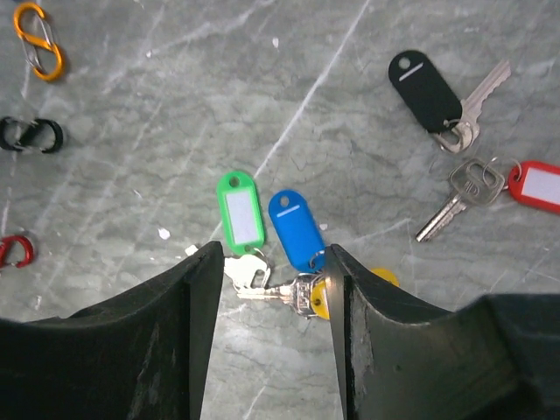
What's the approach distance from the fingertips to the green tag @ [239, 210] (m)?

0.043

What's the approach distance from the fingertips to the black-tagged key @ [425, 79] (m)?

0.084

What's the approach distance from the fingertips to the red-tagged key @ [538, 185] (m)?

0.035

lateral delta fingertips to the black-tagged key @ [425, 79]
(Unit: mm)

right by 76

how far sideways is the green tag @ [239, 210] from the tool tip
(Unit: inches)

left by 1.0

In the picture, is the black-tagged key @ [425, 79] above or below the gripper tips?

above

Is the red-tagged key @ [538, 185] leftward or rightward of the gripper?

right

